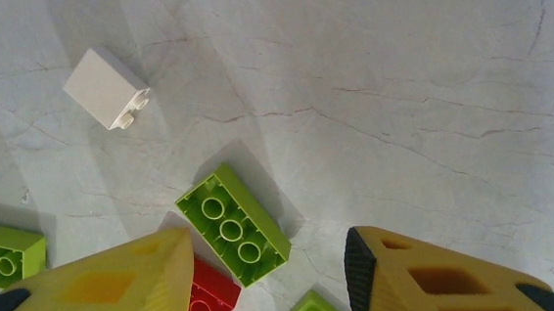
Query: Which side of the red lego near (214, 291) would I tap, right or left as seen in the image, to move it farther from the white lego near (102, 84)?
a. left
b. right
Result: a.
Query: In a mirrored copy of this image, which would be further right, the white lego near (102, 84) or the red lego near (214, 291)?
a. the red lego
b. the white lego
Result: b.
